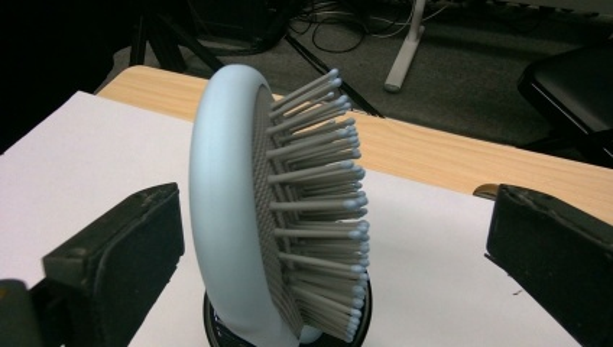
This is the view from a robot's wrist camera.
| depth of point <480, 39> | 1.55 metres |
| closest to lens, point <487, 125> or point <405, 207> | Point <405, 207> |
| distance camera to point <181, 200> | 0.32 metres |
| viewer distance to point <424, 64> | 1.46 metres |
| point <153, 80> z-depth | 0.48 metres |
